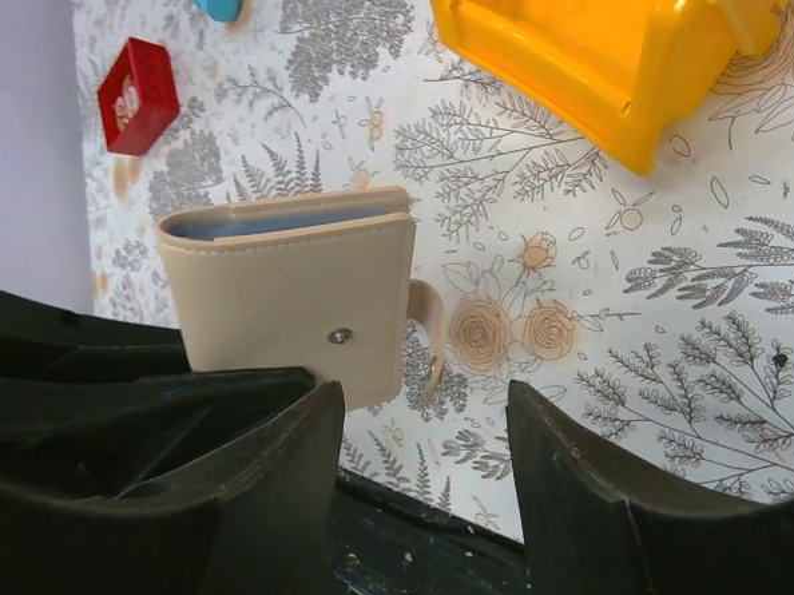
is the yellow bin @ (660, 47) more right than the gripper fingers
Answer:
Yes.
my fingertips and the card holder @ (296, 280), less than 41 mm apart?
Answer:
No.
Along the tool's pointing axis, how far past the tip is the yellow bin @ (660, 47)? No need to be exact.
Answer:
~7 cm.
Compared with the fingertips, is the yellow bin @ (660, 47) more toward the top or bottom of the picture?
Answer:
Top.
